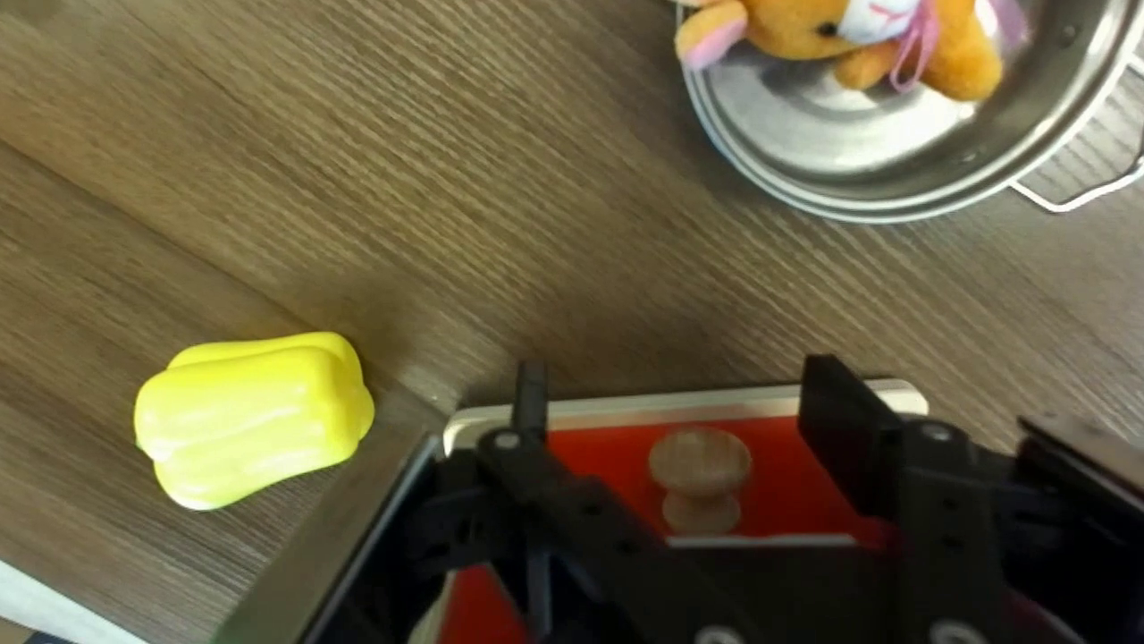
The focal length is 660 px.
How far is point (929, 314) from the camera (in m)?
0.201
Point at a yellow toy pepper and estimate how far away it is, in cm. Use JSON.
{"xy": [255, 417], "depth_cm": 18.6}
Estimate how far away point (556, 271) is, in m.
0.207
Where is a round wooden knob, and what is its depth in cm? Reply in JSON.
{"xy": [700, 462], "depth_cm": 17.5}
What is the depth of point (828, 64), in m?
0.178
